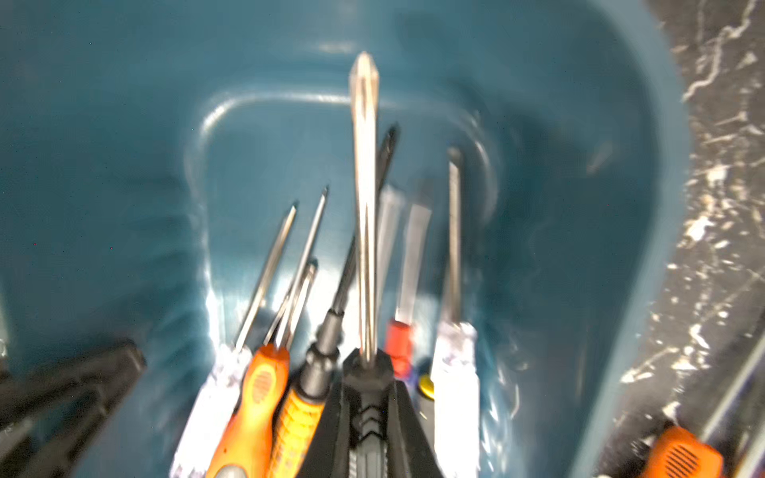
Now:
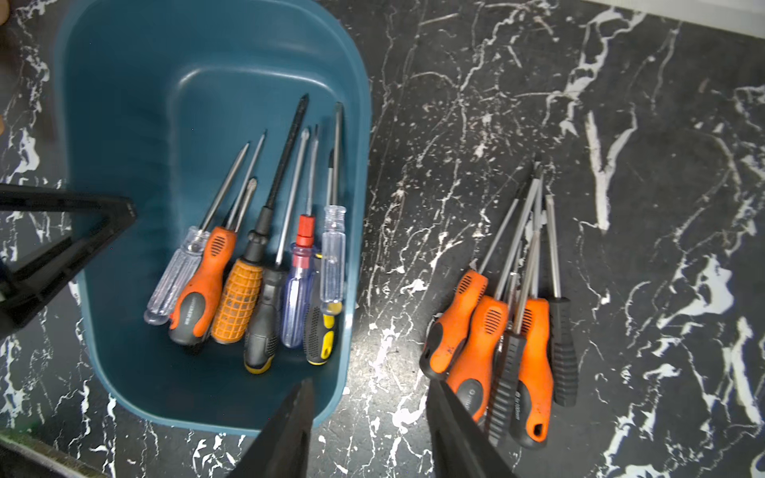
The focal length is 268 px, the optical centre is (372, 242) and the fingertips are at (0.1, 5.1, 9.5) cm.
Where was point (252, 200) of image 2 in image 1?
[310, 297]
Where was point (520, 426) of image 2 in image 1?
out of view
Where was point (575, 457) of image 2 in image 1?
out of view
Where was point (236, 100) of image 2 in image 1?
[288, 140]
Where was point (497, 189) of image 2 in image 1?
[727, 295]
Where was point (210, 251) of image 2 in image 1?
[252, 395]
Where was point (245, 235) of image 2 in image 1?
[302, 352]
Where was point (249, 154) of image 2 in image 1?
[299, 226]
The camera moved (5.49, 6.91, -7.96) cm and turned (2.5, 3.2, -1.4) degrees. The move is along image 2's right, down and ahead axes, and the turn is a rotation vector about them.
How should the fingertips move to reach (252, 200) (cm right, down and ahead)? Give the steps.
Match in image 1: (310, 297)
Lens distortion: small
Without the rotation = (310, 297) rotated by (-2.5, -3.2, 1.4) degrees = (292, 308)
Disparity in y = 308 − 200 = 108 px
Pixels from centre = 308 − 242 = 66 px
Depth = (focal length × move down − pixels from centre × move ahead) / disparity = (268 × 6.91 − 66 × (-7.96)) / 108 = (1851.88 − (-525.36)) / 108 = 2377.24 / 108 = 22.0 cm
Right of the camera ≈ -9.9 cm
Down from the camera ≈ -3.2 cm
Offset = (right, down, depth) − fingertips = (-9.9, -3.2, 22.0) − (0.1, 5.1, 9.5) = (-10.0, -8.3, 12.5) cm
Between the fingers? no
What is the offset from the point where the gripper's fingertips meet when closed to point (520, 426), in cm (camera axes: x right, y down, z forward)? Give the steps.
Match in image 1: out of view, so can't triangulate
Depth ≈ 18.8 cm
Right of the camera ≈ 10.4 cm
Down from the camera ≈ 12.1 cm
Offset = (right, down, depth) − fingertips = (10.4, 12.1, 18.8) − (0.1, 5.1, 9.5) = (10.3, 7.0, 9.3) cm
Between the fingers? no
